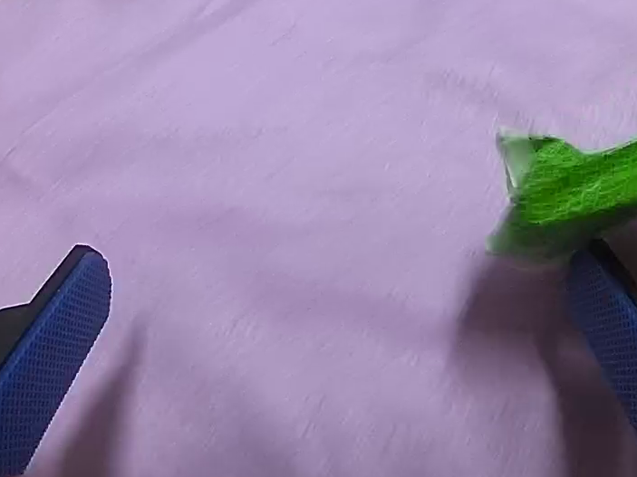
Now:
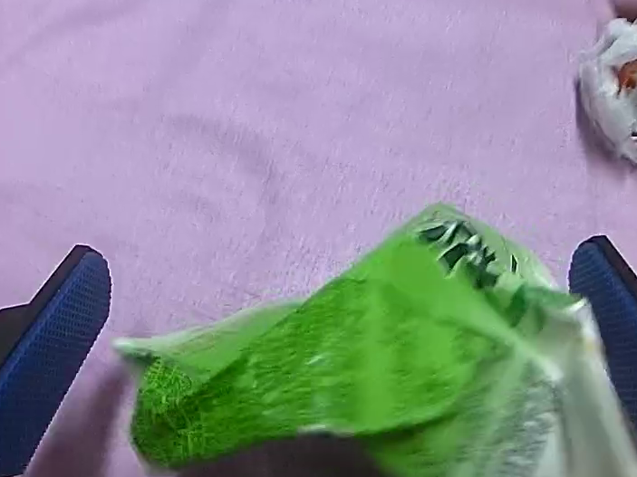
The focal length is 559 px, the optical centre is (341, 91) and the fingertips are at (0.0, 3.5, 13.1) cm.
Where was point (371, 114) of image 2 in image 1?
[613, 84]
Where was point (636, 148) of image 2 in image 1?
out of view
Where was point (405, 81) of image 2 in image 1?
out of view
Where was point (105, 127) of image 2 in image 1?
[353, 76]
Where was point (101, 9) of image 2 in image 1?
out of view
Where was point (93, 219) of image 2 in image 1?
[352, 165]
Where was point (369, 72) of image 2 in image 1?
[605, 47]
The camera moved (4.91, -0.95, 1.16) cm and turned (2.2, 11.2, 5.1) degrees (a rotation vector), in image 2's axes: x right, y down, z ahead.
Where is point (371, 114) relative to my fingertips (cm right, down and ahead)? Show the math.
Match in image 1: (613, 84)
Lens distortion: too large to triangulate
Depth by eye ≈ 18.7 cm
Right of the camera = (x - centre x) * depth / focal length = (371 - 341) * 18.7 / 559 = 1.0 cm
Down from the camera = (y - centre y) * depth / focal length = (114 - 91) * 18.7 / 559 = 0.8 cm
From the fingertips = (right, down, depth) - fingertips = (1.0, 0.8, 18.7) - (0.0, 3.5, 13.1) = (1.0, -2.7, 5.6) cm
Between the fingers? no
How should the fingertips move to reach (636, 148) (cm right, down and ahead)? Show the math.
Match in image 1: out of view, so can't triangulate
Depth by eye ≈ 16.4 cm
Right of the camera ≈ 9.6 cm
Down from the camera ≈ 1.9 cm
From the fingertips = (right, down, depth) - fingertips = (9.6, 1.9, 16.4) - (0.0, 3.5, 13.1) = (9.6, -1.6, 3.3) cm
Between the fingers? no
